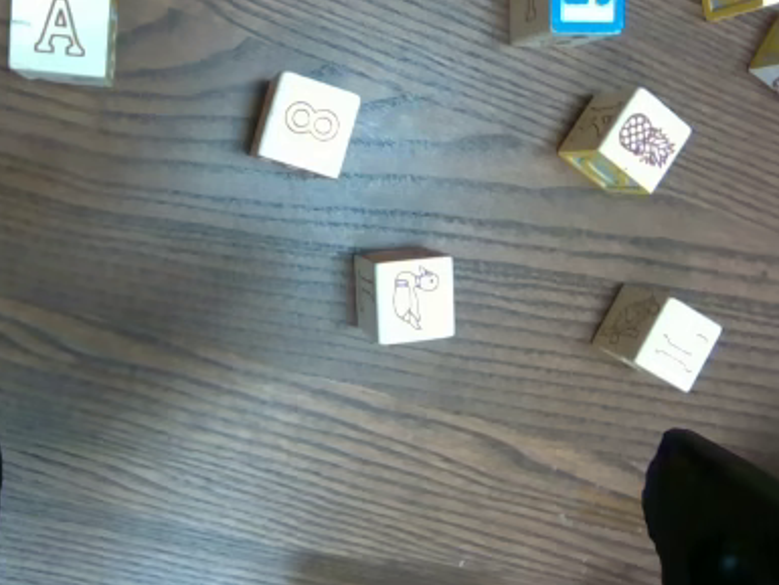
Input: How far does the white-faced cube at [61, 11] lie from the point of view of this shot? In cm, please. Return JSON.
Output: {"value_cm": 20.9}
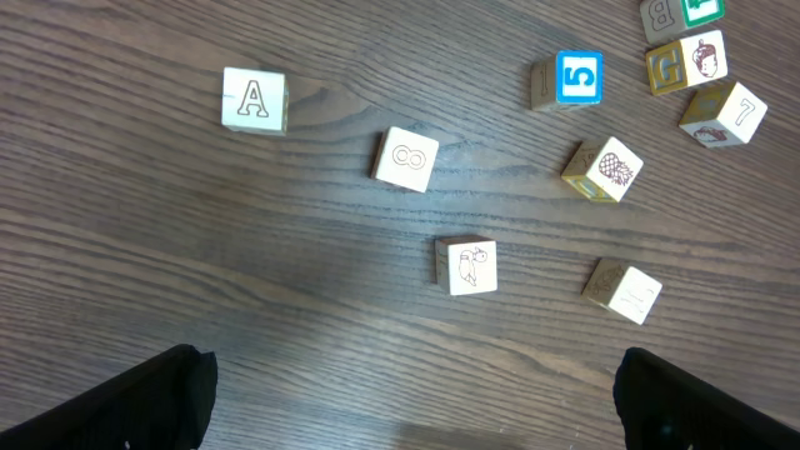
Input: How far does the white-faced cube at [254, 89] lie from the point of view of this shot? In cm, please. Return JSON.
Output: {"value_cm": 20.8}
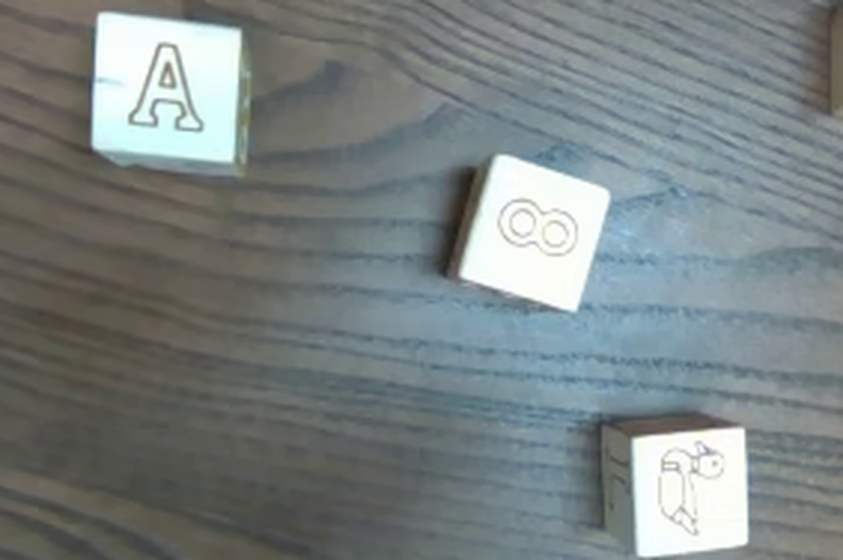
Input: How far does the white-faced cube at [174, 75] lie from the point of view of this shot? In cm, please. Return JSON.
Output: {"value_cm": 20.8}
